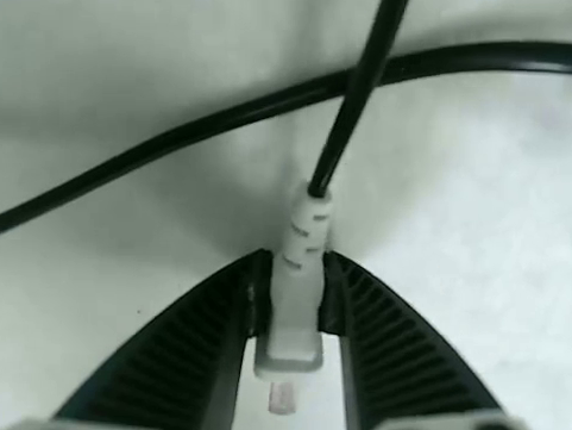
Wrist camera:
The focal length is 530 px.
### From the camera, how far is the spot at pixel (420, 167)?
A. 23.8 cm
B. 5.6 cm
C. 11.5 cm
C

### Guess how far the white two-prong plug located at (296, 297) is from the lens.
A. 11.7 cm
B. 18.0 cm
A

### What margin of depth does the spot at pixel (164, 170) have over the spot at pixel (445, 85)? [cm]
2.3 cm

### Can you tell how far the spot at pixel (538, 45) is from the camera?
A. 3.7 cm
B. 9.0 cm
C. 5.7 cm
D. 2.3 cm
B

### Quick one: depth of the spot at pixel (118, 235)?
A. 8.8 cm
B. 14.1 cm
B

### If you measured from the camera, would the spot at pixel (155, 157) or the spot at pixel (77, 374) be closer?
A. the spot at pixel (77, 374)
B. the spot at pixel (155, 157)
B

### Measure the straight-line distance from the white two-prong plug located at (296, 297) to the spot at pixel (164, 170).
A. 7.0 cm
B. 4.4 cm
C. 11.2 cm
B

